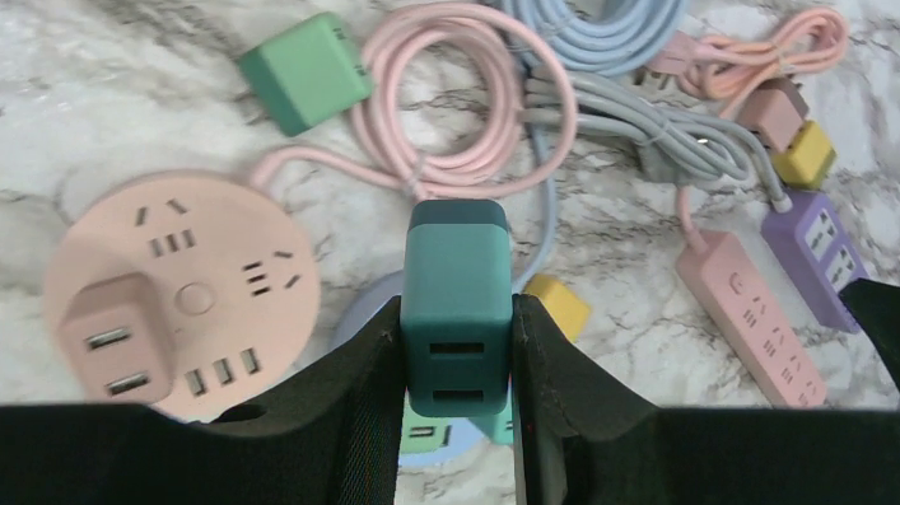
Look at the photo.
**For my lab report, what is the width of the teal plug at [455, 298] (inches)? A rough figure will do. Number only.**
1

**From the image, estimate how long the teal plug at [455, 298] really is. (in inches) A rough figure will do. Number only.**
2

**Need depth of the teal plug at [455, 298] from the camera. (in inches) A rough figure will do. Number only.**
5

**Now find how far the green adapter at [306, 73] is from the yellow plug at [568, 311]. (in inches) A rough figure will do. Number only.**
8

